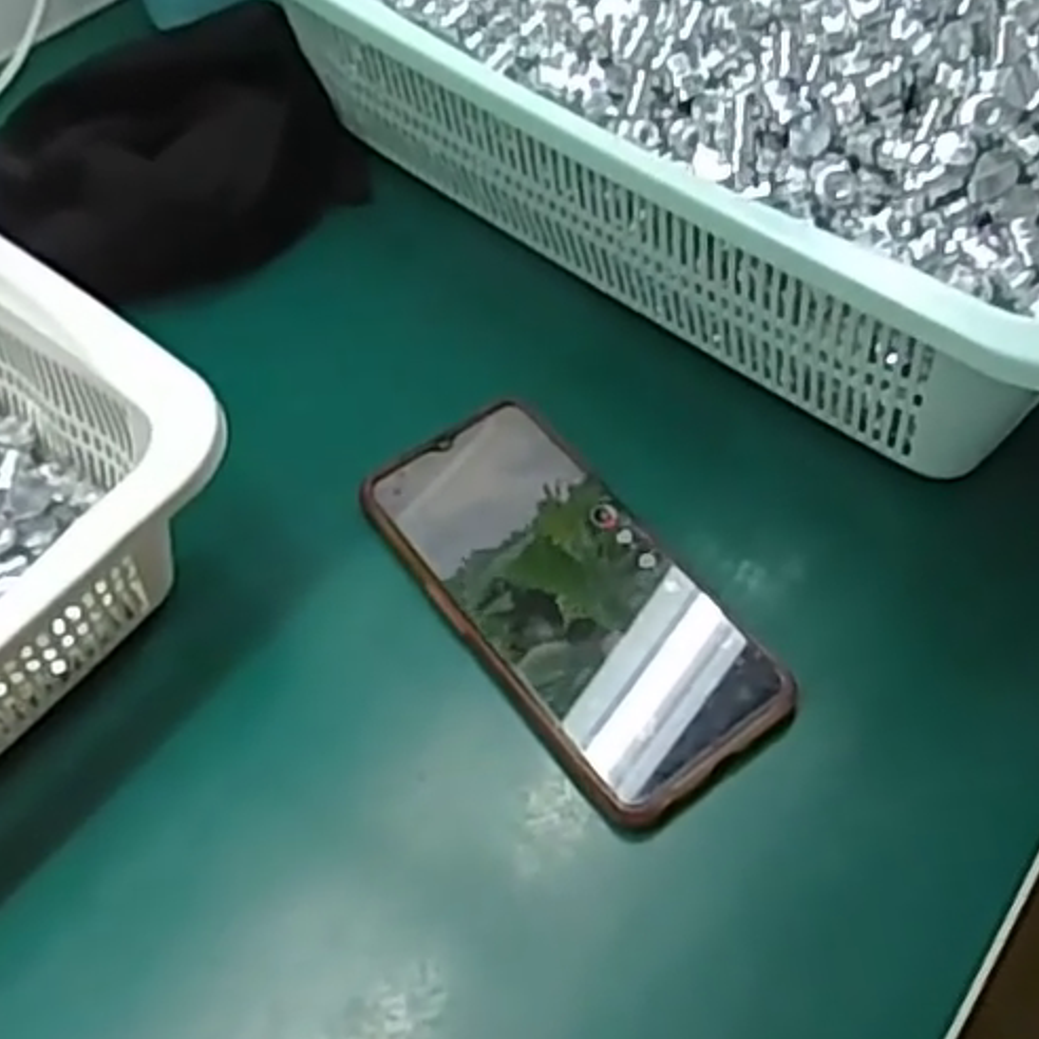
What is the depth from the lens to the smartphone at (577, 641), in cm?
42.2
